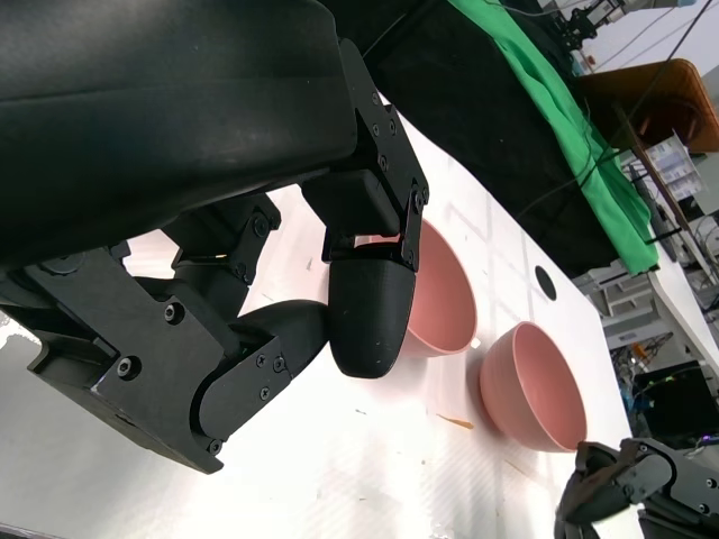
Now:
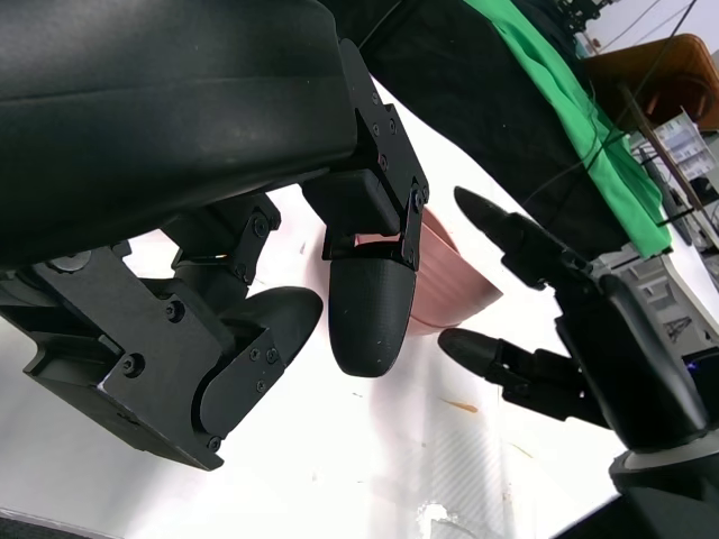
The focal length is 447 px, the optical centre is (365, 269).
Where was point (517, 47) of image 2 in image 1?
[517, 64]
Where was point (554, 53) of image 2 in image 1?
[552, 71]
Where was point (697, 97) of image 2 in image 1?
[687, 120]
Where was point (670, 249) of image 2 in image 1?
[657, 267]
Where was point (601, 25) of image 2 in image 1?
[597, 43]
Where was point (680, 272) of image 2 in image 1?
[664, 287]
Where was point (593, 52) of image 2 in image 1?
[589, 69]
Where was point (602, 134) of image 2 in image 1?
[596, 152]
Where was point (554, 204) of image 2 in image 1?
[547, 219]
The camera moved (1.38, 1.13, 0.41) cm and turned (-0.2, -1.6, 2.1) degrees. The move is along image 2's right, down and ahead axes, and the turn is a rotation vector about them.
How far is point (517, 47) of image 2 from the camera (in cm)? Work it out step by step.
Match in image 1: (517, 64)
Lens distortion: small
Without the rotation = (517, 64) rotated by (0.2, 1.6, -2.1) degrees = (524, 54)
Parallax in x = 524 - 517 = 7 px, too small to triangulate
Depth by eye ≈ 73.5 cm
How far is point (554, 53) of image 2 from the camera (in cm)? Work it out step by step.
Match in image 1: (552, 71)
Lens distortion: small
Without the rotation = (552, 71) rotated by (0.2, 1.6, -2.1) degrees = (560, 60)
Parallax in y = 60 - 53 = 7 px, too small to triangulate
Depth by eye ≈ 89.8 cm
